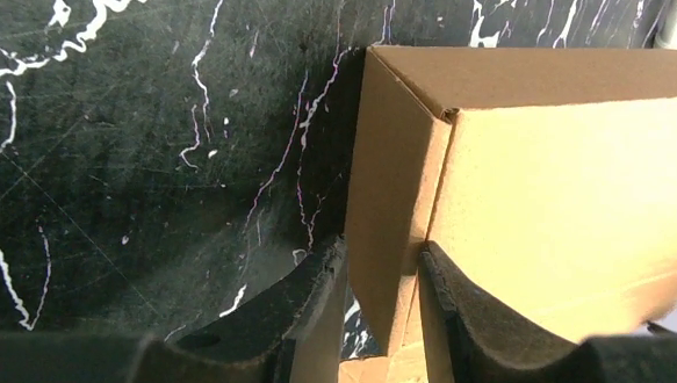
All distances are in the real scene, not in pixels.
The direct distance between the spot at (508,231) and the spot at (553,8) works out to 16 cm.
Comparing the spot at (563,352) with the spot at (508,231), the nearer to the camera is the spot at (563,352).
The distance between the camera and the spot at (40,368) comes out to 3 cm.
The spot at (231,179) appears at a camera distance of 14 cm.
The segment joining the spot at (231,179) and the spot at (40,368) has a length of 11 cm.
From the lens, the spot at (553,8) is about 26 cm away.
